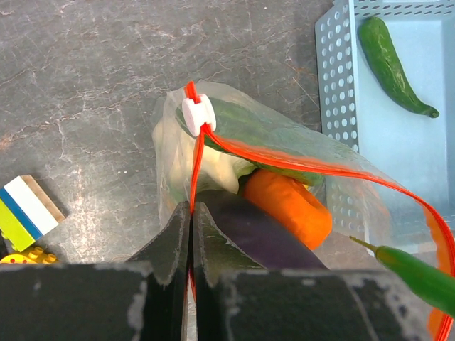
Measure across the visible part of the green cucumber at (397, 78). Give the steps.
Physical size ≈ 13.8 cm
Edges: (364, 23), (418, 113)
Apparent size = √((418 - 364)² + (113 - 23)²) = 105 px
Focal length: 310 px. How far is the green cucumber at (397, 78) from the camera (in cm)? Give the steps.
Depth = focal length · physical size / apparent size = 310 · 13.8 / 105 = 40.7 cm
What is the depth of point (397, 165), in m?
0.42
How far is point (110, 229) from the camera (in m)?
0.36
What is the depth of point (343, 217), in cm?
37.8
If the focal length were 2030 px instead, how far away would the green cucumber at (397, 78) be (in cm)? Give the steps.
Depth = focal length · physical size / apparent size = 2030 · 13.8 / 105 = 266.8 cm
